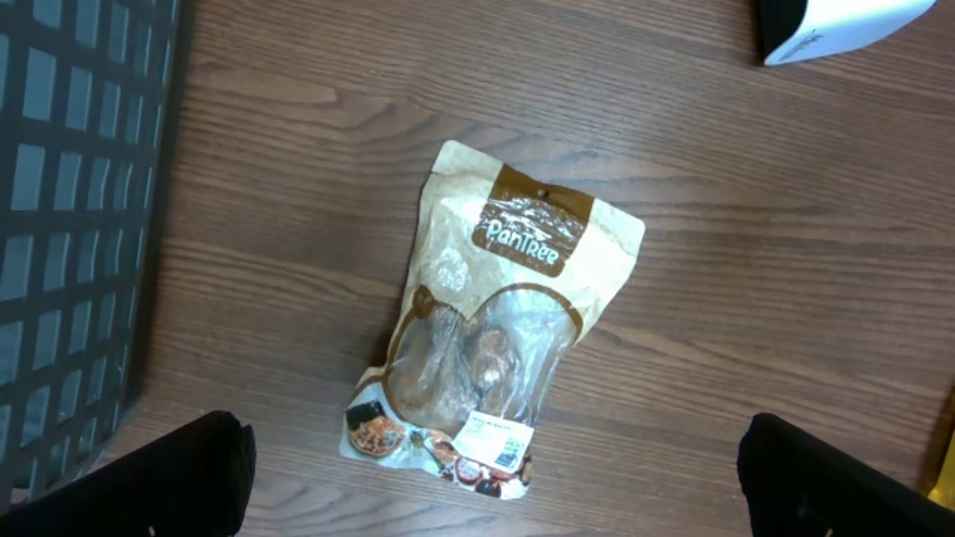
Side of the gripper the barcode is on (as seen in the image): right
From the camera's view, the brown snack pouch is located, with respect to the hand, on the right.
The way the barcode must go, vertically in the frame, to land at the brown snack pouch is up.
